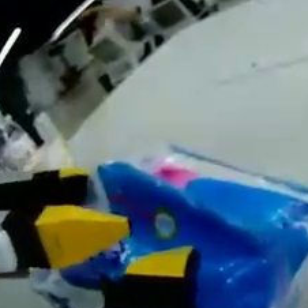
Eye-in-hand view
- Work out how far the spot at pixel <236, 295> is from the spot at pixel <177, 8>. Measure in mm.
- roughly 2812 mm
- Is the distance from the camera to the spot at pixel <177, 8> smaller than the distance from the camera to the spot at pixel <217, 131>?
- no
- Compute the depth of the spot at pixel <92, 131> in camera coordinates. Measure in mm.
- Approximately 631 mm.
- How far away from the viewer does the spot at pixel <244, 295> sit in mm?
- It's roughly 113 mm from the lens.
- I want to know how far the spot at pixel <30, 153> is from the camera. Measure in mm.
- The camera is 404 mm from the spot at pixel <30, 153>.
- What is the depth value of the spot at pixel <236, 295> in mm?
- Roughly 115 mm from the viewpoint.
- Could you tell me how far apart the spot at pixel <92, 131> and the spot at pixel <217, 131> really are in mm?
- About 397 mm apart.
